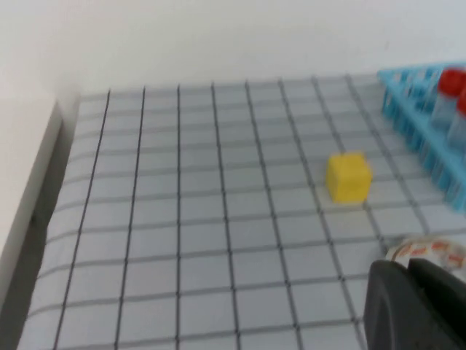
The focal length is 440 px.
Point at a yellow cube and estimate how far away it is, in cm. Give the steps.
Position in the image: (348, 178)
Opposite edges: (348, 152), (348, 201)
Span in the image = 201 - 152 = 49 px
True span ≈ 5.5 cm
Distance from the camera = focal length · true span / span in the image = 440 · 5.5 / 49 = 49.4 cm
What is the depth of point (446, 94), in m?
0.433
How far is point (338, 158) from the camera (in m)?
0.500
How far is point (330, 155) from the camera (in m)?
0.571
